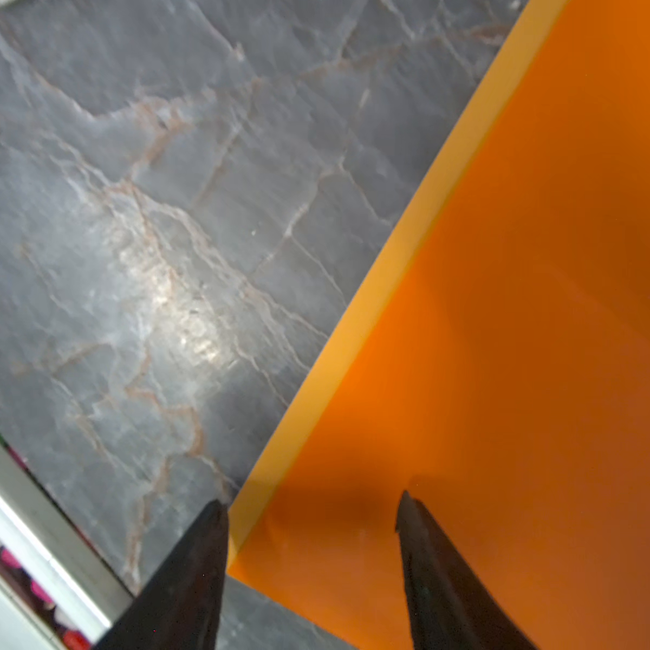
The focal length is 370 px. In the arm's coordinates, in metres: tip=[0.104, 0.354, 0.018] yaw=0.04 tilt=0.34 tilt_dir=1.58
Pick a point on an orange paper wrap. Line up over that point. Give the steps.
Orange paper wrap: pixel (603, 337)
Going straight down, the gripper lands at: (308, 504)
Offset right in the picture ≈ 0.077 m
Offset up in the picture ≈ 0.044 m
Picture right, in the arm's axes = (cos(yaw), sin(yaw)) = (cos(0.04), sin(0.04)) = (0.999, 0.040)
Picture up, in the arm's axes = (-sin(yaw), cos(yaw)) = (-0.040, 0.999)
Move = offset right · picture right + offset up · picture up = 0.077 · (0.999, 0.040) + 0.044 · (-0.040, 0.999) = (0.075, 0.047) m
Goal = tip + move = (0.104, 0.354) + (0.075, 0.047) = (0.179, 0.401) m
Distance to move = √(0.075² + 0.047²) = 0.089 m
Lined up already (within 0.02 m)? 0.089 ≥ 0.02, so no
